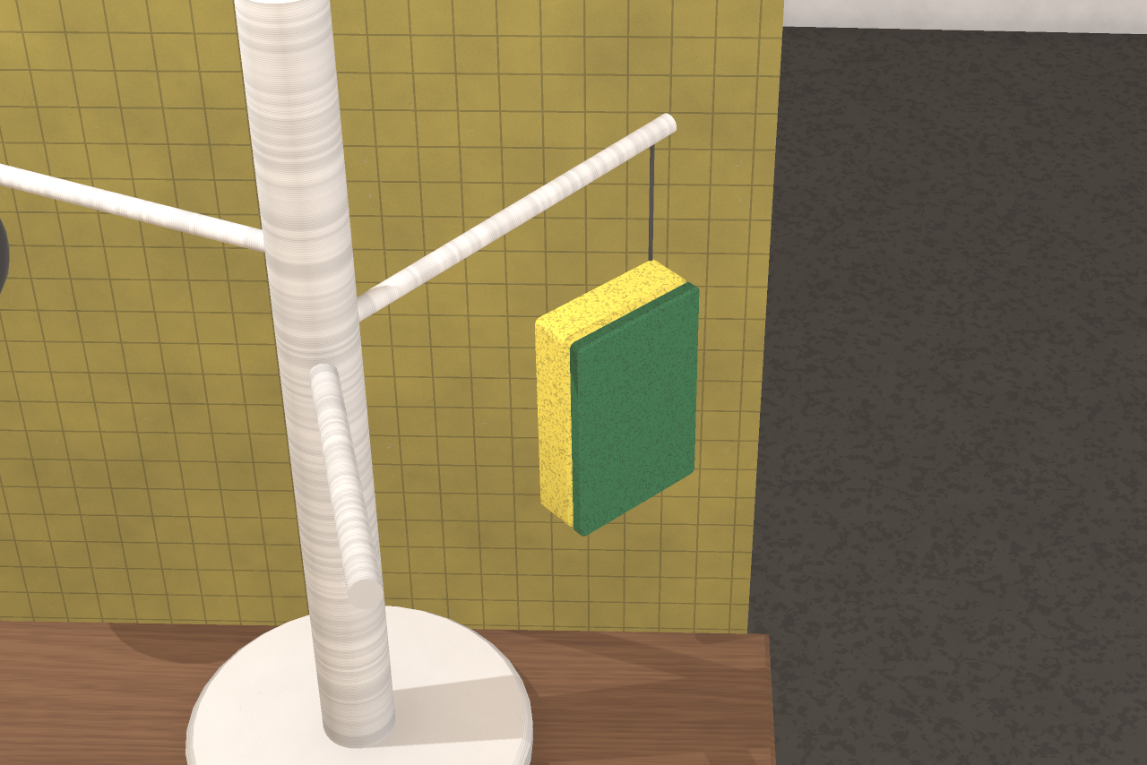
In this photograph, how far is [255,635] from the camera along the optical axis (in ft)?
2.699

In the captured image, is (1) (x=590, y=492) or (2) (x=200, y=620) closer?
(1) (x=590, y=492)

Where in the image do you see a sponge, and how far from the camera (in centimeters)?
(616, 395), 74.0 centimeters

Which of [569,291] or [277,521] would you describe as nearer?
[569,291]

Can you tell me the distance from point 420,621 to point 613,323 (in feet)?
0.518

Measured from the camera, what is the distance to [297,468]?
681mm

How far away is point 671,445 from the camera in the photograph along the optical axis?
777 millimetres

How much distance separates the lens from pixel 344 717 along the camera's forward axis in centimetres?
74.8

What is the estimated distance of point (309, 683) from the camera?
2.570ft

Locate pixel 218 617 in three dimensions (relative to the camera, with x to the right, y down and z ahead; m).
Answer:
(-0.202, 0.133, 1.188)

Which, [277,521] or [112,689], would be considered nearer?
[112,689]

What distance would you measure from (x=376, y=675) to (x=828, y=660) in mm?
1276

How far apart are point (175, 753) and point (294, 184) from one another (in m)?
0.265

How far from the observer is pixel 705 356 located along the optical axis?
1.060 meters

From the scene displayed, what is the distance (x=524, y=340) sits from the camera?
1.058 meters

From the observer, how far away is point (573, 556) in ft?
3.770

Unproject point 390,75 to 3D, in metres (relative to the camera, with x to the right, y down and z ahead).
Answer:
(-0.084, -0.141, 0.965)

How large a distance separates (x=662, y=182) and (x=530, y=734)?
0.327 metres
